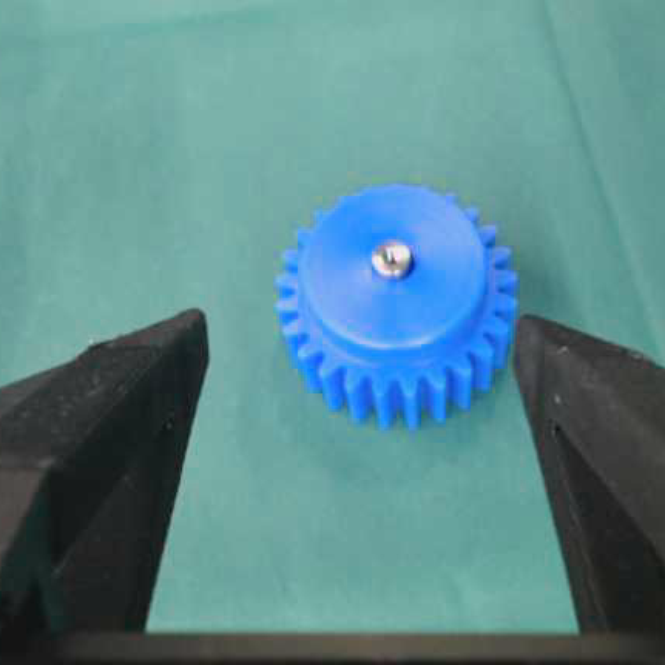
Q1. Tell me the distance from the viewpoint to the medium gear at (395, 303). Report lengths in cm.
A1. I'd estimate 30.9cm.

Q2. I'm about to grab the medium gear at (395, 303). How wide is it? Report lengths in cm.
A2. Looks like 7.8cm.

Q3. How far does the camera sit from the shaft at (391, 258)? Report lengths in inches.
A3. That's 12.3in.

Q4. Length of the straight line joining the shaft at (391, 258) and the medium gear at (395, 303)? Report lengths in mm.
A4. Somewhere around 15mm.

